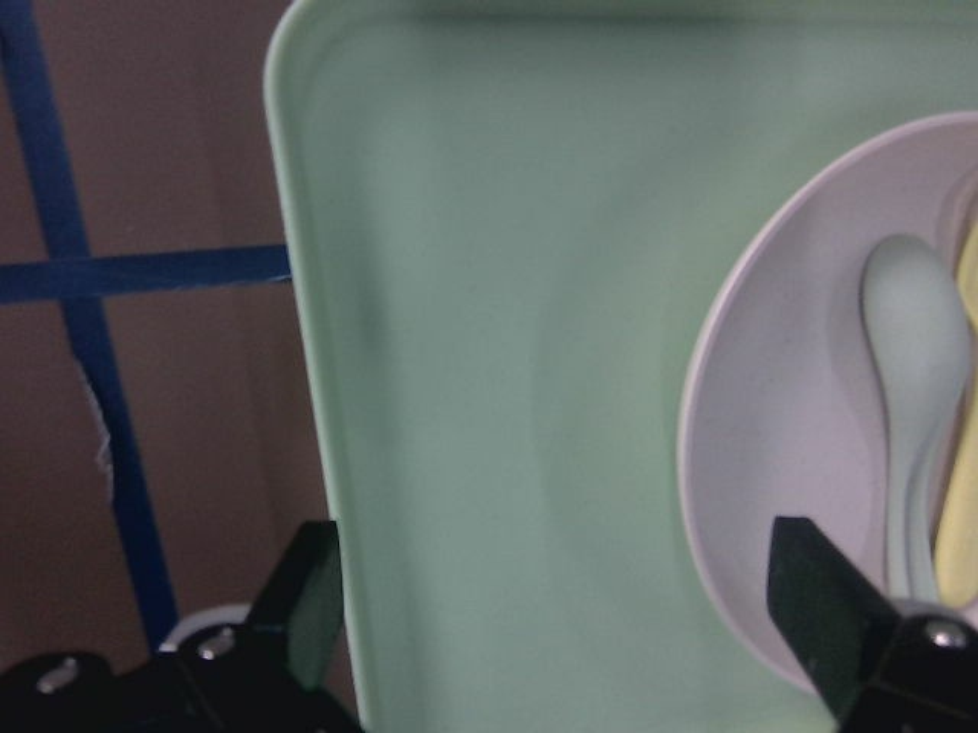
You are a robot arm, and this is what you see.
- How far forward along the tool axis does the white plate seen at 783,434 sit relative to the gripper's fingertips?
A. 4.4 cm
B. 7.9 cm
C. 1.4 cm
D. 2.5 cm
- B
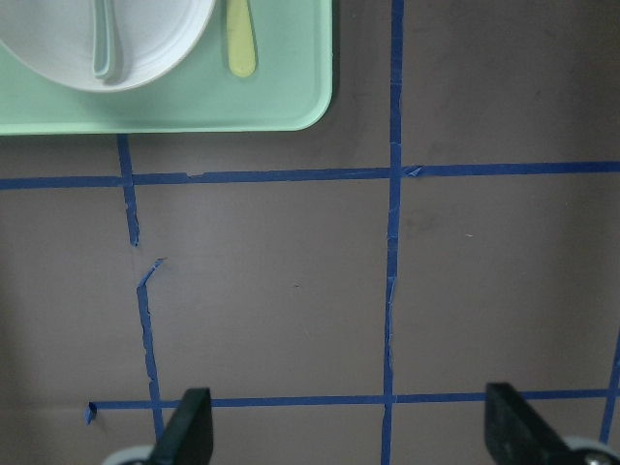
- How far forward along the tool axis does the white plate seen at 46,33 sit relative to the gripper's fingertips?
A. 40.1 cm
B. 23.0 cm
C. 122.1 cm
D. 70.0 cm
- B
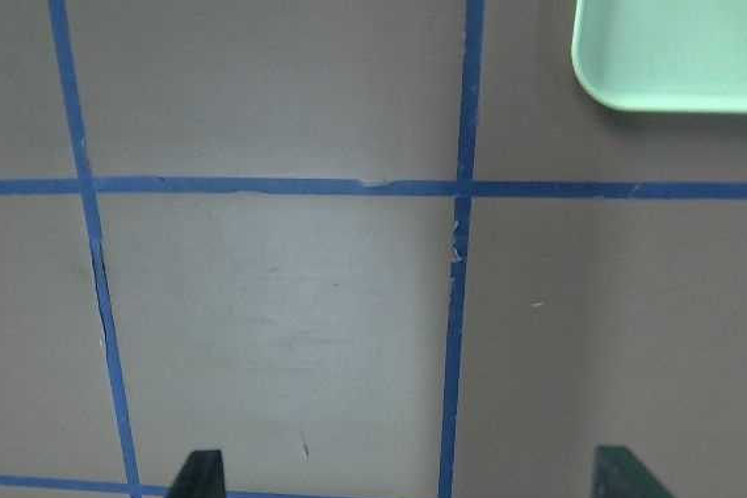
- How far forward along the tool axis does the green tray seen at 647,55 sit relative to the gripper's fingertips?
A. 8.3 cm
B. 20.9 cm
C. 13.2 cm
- B
